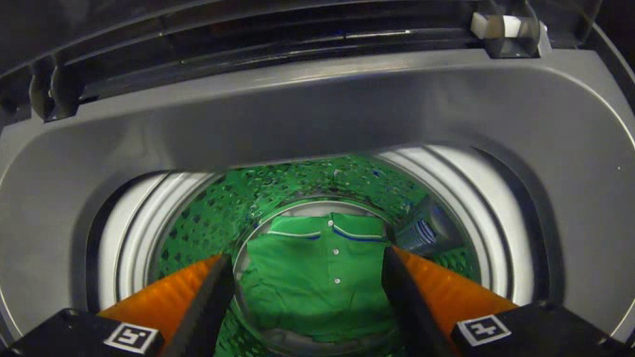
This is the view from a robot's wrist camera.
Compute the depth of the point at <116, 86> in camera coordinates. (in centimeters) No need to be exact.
11cm

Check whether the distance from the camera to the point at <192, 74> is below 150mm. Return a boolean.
True

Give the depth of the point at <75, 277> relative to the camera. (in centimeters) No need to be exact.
12cm

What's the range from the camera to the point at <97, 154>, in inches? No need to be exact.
5in

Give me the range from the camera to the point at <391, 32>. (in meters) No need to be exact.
0.11m

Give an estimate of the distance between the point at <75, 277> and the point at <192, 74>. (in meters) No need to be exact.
0.14m

